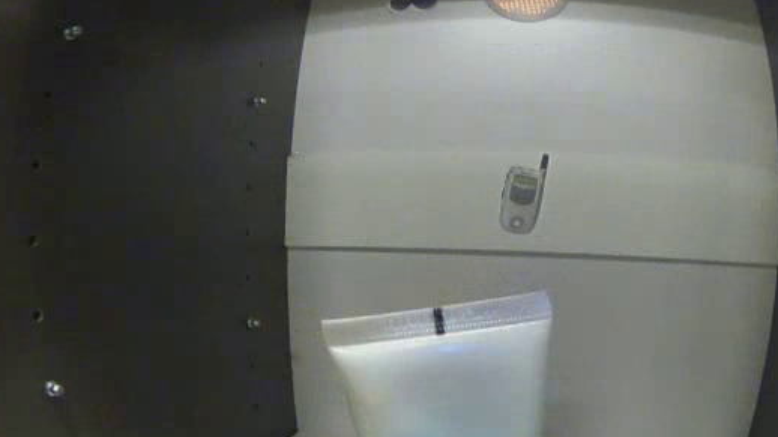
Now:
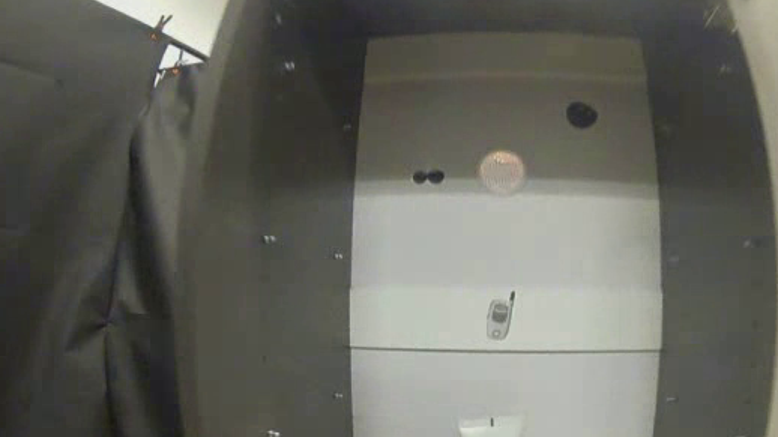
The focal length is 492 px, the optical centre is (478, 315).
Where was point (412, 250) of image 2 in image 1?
[387, 98]
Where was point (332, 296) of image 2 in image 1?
[247, 163]
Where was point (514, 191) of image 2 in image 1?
[546, 15]
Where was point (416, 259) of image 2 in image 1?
[393, 110]
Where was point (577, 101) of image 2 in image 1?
out of view
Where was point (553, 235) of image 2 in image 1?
[608, 76]
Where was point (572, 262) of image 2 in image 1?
[641, 116]
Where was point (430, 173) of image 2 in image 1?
out of view
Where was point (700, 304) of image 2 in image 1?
out of view
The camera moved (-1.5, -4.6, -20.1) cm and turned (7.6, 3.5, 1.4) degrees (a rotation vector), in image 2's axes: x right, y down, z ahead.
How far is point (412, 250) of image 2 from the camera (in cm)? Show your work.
Match in image 1: (387, 98)
Lens distortion: too large to triangulate
Depth ≈ 51.0 cm
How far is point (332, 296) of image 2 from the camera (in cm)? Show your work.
Match in image 1: (247, 163)
Lens distortion: too large to triangulate
Depth ≈ 46.4 cm
